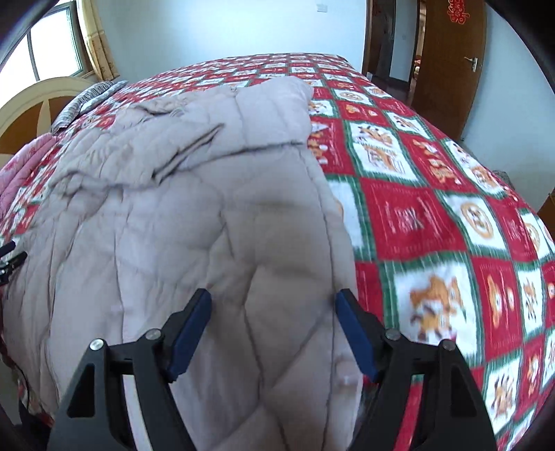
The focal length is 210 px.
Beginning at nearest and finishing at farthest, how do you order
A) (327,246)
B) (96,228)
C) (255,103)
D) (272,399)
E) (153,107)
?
1. (272,399)
2. (327,246)
3. (96,228)
4. (255,103)
5. (153,107)

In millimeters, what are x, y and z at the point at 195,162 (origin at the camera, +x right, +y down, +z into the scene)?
(-79, -77, 203)

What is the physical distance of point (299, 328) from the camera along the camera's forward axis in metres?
0.11

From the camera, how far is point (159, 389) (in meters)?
0.04

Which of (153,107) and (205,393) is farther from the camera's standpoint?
(153,107)

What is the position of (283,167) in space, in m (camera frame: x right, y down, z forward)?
(0.011, -0.063, 0.185)

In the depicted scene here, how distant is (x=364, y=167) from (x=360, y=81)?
485 mm

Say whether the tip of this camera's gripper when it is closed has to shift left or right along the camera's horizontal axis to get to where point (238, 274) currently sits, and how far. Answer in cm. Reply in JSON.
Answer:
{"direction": "left", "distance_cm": 2.1}

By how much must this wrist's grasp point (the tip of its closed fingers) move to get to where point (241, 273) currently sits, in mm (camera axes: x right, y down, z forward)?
(-19, -14, 0)

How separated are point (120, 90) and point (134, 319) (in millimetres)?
1707

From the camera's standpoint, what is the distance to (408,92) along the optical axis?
2.47 meters

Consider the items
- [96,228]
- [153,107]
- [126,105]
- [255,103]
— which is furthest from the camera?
[126,105]

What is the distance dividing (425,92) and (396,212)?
8.777 ft

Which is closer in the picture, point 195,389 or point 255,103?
point 195,389

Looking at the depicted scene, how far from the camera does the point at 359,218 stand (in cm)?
17.8

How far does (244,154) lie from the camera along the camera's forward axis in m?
0.20

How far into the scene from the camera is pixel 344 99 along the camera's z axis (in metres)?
0.35

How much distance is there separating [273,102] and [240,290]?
21.3 cm

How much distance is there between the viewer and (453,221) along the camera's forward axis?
153 mm

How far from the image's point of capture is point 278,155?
0.20m

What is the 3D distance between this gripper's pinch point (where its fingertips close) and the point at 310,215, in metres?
0.06

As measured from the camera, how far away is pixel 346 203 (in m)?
0.19

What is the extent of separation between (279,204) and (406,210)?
5.14 inches

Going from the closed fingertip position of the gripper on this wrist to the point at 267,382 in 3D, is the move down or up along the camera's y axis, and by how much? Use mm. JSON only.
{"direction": "down", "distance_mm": 39}

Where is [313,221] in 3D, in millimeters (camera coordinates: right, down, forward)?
(30, -11, 148)

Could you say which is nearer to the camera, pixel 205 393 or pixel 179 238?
pixel 205 393

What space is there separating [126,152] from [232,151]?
140mm
